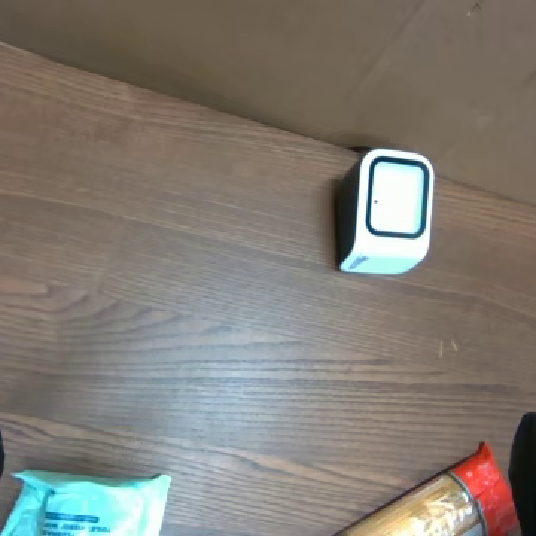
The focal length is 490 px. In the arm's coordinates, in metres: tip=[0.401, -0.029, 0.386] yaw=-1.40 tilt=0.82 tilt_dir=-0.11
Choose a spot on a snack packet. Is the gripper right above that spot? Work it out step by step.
Snack packet: pixel (70, 505)
Going straight down, the gripper lands at: (131, 431)
Gap right in the image ≈ -0.046 m
Gap up in the image ≈ -0.061 m
Image right, in the arm's axes = (cos(yaw), sin(yaw)) = (cos(-1.40), sin(-1.40)) = (0.170, -0.985)
Image up, in the arm's axes = (-sin(yaw), cos(yaw)) = (0.985, 0.170)
Move = gap right × image right + gap up × image up = -0.046 × (0.170, -0.985) + (-0.061) × (0.985, 0.170) = (-0.068, 0.035) m
Goal = tip + move = (0.401, -0.029) + (-0.068, 0.035) = (0.333, 0.006) m
Distance to move = √((-0.068)² + 0.035²) = 0.076 m
Lined up (within 0.02 m)? 0.076 ≥ 0.02, so no
